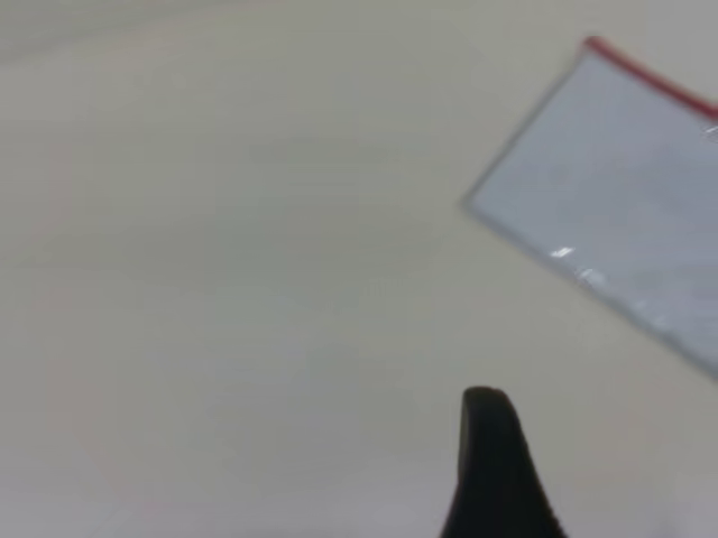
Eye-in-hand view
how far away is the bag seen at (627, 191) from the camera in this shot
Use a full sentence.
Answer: The bag seen at (627, 191) appears at a camera distance of 61.8 cm.
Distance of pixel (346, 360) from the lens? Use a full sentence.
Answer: The estimated depth of pixel (346, 360) from the camera is 53.5 cm.
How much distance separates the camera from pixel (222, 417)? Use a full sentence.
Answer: From where the picture was taken, pixel (222, 417) is about 50.8 cm away.
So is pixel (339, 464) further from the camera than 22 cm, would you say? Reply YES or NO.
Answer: YES
